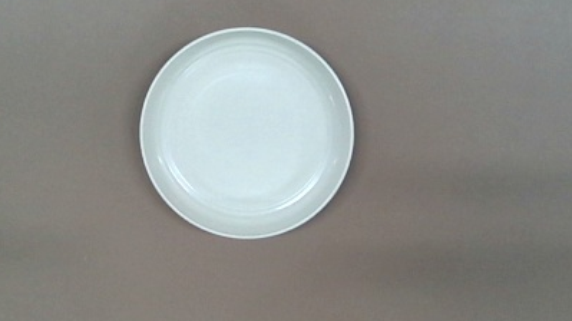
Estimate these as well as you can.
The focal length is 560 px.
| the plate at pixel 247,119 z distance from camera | 53.0cm |
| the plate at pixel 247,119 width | 19.8cm |
